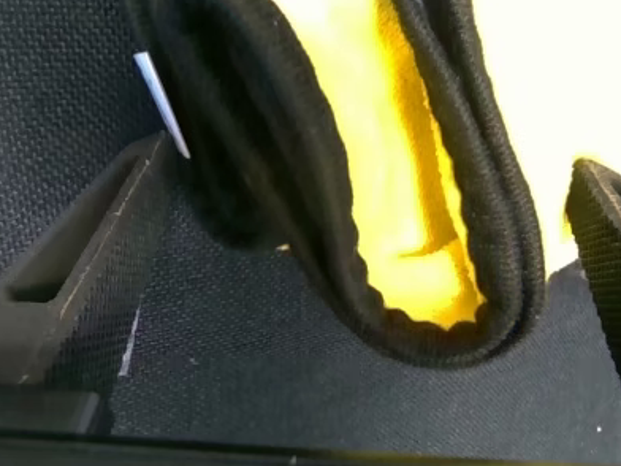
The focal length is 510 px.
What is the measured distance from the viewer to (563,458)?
267 mm

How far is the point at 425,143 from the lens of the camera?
9.5 centimetres

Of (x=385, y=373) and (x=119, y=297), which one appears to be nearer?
(x=119, y=297)

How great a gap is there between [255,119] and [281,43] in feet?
0.057

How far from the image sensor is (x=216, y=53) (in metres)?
0.088

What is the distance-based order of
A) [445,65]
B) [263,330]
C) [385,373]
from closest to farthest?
[445,65] < [263,330] < [385,373]

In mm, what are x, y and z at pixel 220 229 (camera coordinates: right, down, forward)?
(-22, -1, 128)

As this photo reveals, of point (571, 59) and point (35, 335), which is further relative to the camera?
point (571, 59)

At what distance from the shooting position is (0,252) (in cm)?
11.5

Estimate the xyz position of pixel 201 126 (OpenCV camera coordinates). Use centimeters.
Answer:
(-2.2, -2.2, 10.3)

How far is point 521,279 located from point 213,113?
0.069 meters

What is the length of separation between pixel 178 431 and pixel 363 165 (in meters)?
0.103

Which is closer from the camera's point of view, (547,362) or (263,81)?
(263,81)

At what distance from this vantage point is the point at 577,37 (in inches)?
4.17

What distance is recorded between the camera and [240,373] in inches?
6.12

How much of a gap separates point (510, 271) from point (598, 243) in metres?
0.020

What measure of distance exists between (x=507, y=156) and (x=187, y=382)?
0.348 ft

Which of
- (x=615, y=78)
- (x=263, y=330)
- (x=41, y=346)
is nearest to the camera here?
(x=41, y=346)

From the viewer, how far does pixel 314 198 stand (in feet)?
0.298

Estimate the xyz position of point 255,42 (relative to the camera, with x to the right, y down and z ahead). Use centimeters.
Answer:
(-0.9, -3.0, 7.9)

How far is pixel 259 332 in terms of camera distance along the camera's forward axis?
15.5 cm

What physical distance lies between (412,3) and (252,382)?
117 millimetres

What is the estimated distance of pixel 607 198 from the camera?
0.103 meters
